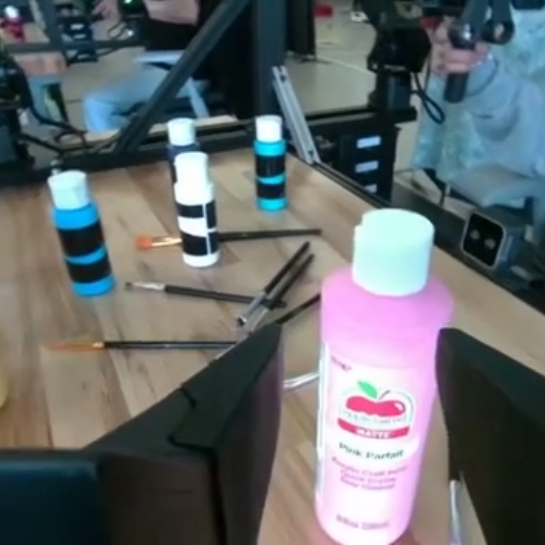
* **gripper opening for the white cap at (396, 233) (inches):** 1.0
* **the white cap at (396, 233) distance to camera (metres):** 0.172
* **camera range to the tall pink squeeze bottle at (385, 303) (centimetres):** 17.4
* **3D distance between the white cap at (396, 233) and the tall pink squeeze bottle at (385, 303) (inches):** 1.0
